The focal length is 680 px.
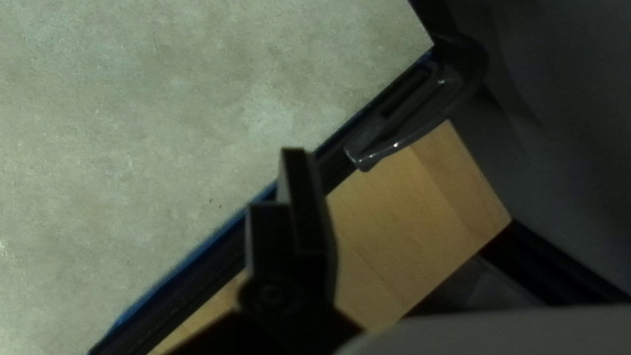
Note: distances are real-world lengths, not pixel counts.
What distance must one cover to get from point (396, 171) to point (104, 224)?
0.635 feet

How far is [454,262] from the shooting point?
20.36 inches

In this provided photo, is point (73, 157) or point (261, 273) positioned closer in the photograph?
point (261, 273)

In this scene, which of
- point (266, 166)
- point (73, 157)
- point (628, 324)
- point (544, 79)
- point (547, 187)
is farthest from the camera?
point (547, 187)

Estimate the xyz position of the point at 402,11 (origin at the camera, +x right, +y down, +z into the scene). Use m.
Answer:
(0.051, -0.099, 0.417)

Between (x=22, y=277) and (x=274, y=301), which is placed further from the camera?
(x=22, y=277)

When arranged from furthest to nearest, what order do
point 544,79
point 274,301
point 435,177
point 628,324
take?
1. point 544,79
2. point 435,177
3. point 274,301
4. point 628,324

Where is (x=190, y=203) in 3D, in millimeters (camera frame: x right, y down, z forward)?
(-75, 16, 407)

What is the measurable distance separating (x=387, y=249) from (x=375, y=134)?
106mm

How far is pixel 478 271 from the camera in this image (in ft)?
2.493

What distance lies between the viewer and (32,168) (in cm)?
35.8

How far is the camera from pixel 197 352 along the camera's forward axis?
0.103m

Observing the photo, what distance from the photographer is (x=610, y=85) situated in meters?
0.459

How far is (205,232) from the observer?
0.419m

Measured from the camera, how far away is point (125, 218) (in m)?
0.393

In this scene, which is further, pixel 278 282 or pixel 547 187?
pixel 547 187

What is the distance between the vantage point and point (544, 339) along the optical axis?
0.270 ft

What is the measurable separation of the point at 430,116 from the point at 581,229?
294mm

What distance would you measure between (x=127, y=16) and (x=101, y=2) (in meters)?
0.015

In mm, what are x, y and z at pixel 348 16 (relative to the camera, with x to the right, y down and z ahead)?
(18, -94, 404)

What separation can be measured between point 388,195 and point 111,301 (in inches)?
7.61

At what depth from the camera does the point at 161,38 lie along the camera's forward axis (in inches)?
14.23

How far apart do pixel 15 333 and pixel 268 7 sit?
0.243 m
